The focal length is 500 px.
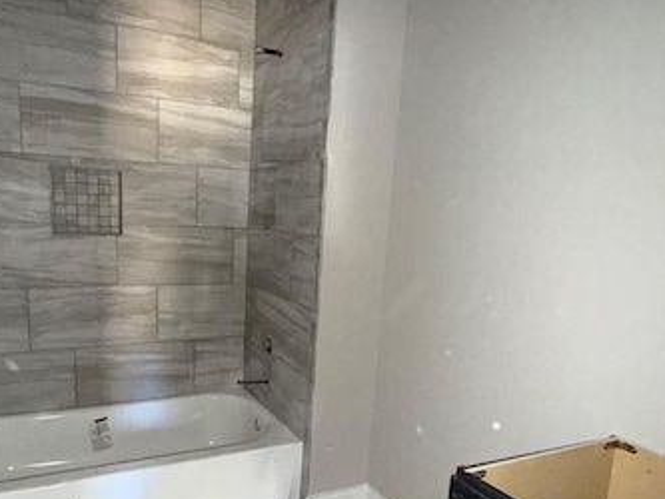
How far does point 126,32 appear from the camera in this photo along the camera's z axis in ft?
7.47

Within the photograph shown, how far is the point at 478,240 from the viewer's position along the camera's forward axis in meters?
1.70

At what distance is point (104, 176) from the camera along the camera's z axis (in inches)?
89.2

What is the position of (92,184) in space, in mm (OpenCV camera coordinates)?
(-1126, -292, 2244)

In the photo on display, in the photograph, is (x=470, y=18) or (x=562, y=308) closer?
(x=562, y=308)

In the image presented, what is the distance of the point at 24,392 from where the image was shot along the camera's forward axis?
2.13 m

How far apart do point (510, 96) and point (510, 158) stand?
0.18 m

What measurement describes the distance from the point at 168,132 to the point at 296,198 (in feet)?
2.48

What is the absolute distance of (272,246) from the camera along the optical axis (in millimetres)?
2360

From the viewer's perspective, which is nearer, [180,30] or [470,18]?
[470,18]

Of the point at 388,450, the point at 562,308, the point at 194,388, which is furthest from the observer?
the point at 194,388

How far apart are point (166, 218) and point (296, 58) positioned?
3.11ft

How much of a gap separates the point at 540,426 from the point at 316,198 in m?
1.11

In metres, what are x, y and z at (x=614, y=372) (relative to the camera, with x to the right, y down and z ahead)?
(0.70, 0.32, 1.32)

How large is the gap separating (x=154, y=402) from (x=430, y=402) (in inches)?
55.6

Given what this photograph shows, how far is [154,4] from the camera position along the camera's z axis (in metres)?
2.33

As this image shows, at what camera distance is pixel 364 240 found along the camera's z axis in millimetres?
2063

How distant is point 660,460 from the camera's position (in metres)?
1.22

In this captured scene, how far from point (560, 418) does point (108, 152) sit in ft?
6.84

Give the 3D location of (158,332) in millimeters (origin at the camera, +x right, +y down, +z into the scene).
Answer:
(-904, 435, 2438)

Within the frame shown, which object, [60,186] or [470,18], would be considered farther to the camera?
[60,186]

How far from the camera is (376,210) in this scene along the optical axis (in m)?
2.07

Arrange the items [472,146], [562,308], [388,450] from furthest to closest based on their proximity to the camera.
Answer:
[388,450] → [472,146] → [562,308]
